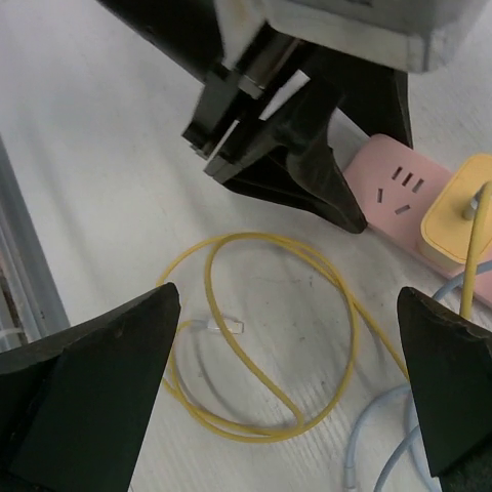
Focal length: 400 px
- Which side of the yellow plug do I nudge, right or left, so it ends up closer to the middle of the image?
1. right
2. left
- 1
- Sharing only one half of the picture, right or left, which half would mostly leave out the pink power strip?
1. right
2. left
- 2
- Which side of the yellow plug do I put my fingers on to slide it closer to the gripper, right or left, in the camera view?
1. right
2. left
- 1
